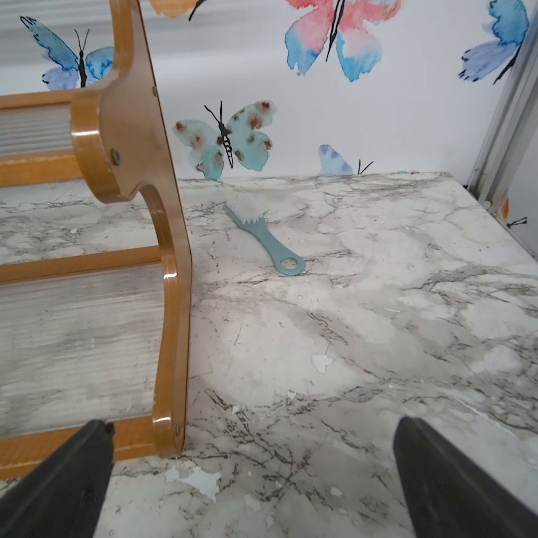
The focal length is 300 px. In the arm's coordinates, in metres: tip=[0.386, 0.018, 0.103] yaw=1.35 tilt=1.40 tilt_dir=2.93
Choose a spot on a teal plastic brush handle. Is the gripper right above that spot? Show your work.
Teal plastic brush handle: at (258, 228)
Going straight down, the gripper lands at: (256, 537)
Error right in the image ≈ 0.006 m
Error up in the image ≈ 0.266 m
Image right, in the arm's axes = (cos(yaw), sin(yaw)) = (cos(1.35), sin(1.35)) = (0.219, 0.976)
Image up, in the arm's axes = (-sin(yaw), cos(yaw)) = (-0.976, 0.219)
Move = error right × image right + error up × image up = 0.006 × (0.219, 0.976) + 0.266 × (-0.976, 0.219) = (-0.258, 0.064) m
New position = tip + move = (0.386, 0.018) + (-0.258, 0.064) = (0.128, 0.082) m
Length of the move = √((-0.258)² + 0.064²) = 0.266 m
Lined up (within 0.02 m)? 0.266 ≥ 0.02, so no
